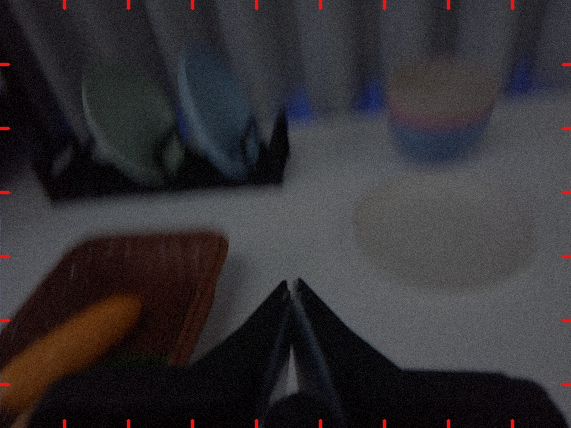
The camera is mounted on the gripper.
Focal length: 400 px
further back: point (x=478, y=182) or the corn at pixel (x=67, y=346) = Point (x=478, y=182)
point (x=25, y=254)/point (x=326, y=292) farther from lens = Point (x=25, y=254)
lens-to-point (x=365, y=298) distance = 0.429m
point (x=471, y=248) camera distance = 0.458m
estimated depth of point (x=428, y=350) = 0.367m
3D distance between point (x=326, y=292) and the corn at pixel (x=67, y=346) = 0.253m
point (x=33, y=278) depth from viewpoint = 0.535m
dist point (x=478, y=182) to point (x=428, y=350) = 0.254m
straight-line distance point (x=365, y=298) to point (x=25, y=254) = 0.489m
